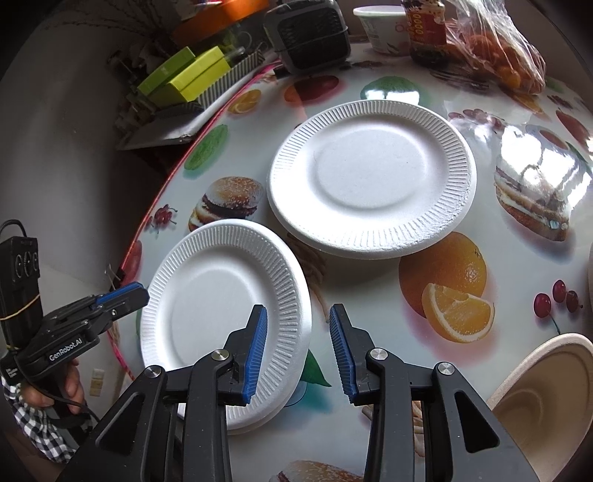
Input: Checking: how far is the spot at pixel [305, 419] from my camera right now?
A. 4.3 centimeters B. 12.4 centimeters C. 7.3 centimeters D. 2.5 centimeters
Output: B
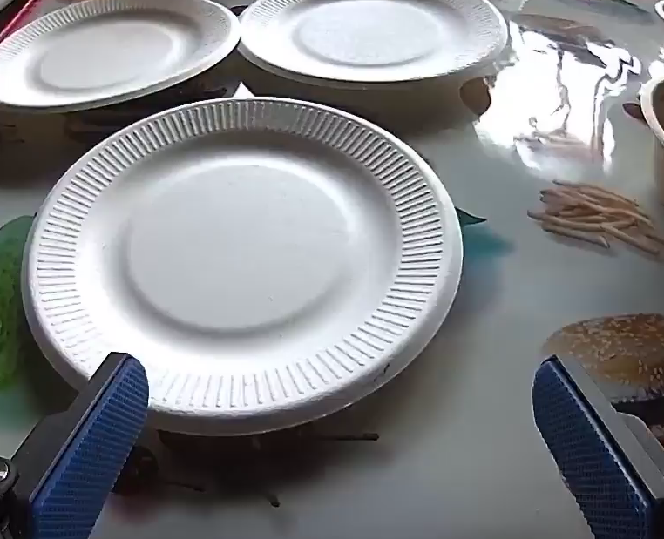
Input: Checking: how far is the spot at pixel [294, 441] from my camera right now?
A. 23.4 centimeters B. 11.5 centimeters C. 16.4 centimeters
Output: C
